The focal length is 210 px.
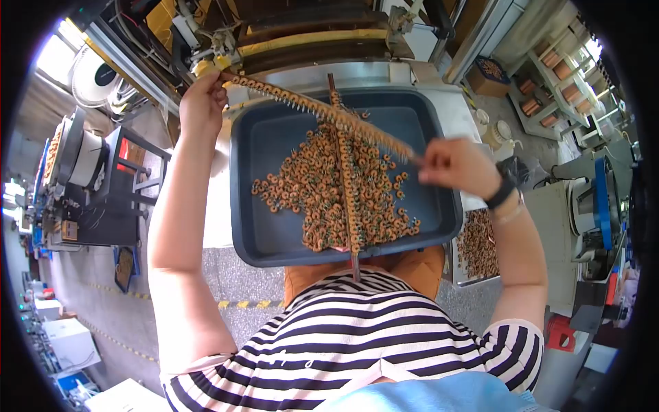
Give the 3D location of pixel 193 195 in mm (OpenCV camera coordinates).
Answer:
(-170, -21, 230)

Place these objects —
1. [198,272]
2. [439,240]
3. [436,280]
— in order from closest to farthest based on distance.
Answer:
[198,272] < [439,240] < [436,280]

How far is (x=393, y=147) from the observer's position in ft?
0.840

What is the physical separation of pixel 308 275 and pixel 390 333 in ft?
1.128

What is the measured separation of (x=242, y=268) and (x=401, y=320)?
1.161 metres

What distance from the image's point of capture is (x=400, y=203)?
1.144 feet

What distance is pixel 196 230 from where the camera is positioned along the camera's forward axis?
247mm

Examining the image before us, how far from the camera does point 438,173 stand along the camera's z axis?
244mm

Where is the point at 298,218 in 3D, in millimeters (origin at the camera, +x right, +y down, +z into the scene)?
(-46, 11, 355)

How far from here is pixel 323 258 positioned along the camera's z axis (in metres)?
0.317

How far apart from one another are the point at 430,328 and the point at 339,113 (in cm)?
28.5

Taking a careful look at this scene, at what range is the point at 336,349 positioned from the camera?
0.180m

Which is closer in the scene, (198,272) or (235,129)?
(198,272)

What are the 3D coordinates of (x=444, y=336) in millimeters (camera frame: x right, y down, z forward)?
(135, 142, 179)

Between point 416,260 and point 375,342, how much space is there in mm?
482

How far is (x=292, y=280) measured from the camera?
1.748ft

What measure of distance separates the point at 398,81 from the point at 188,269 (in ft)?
1.841

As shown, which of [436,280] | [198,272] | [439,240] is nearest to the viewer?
[198,272]

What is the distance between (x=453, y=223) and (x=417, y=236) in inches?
2.73

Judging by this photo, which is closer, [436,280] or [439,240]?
[439,240]

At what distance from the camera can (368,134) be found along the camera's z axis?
0.251 meters

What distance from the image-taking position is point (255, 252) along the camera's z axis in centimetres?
33.0
